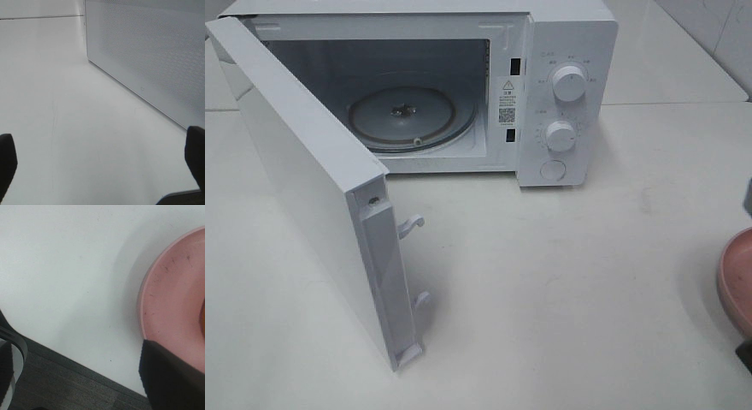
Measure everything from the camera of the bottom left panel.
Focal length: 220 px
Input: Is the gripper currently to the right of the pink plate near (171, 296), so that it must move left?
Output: no
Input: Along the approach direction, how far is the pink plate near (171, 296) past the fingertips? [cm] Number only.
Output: 15.3
